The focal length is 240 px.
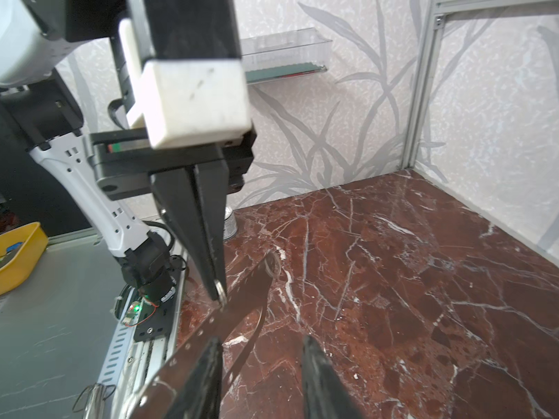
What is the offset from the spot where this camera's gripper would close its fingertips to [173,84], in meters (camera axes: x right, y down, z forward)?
(-0.021, -0.084, -0.029)

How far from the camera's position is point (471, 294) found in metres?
0.445

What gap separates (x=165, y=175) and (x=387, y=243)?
53.3 centimetres

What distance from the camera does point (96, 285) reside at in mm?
544

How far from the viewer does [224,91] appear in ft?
0.234

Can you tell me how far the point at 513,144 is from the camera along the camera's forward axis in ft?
1.773

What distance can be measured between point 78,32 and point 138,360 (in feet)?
1.506

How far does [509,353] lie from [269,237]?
452 mm

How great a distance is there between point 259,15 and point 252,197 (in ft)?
1.526

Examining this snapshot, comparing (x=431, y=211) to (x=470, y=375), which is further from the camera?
(x=431, y=211)

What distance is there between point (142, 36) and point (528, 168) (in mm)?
711

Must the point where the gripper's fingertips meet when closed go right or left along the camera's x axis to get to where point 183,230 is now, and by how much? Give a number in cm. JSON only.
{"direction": "left", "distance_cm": 4.7}

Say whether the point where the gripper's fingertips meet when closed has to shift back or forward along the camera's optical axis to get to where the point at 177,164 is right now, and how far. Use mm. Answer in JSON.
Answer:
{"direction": "forward", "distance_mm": 38}

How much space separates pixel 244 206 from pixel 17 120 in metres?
0.592

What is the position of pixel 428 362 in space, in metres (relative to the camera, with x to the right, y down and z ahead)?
(0.218, 0.211, 0.368)

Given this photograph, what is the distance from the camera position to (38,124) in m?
0.289

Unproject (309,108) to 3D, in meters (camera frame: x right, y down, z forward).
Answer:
(0.083, -0.273, 0.692)

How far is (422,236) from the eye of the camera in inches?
22.06

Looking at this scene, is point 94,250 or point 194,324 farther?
point 94,250

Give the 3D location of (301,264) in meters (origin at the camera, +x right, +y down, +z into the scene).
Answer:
(0.047, 0.116, 0.536)

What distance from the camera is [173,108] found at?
66 mm

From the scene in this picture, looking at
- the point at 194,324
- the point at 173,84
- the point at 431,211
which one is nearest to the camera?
the point at 173,84

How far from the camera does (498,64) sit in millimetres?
535

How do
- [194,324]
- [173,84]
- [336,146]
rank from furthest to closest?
[336,146] → [194,324] → [173,84]

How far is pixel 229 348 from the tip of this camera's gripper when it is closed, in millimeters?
364

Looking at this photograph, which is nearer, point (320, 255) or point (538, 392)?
point (538, 392)

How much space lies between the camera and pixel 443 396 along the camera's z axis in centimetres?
33.6
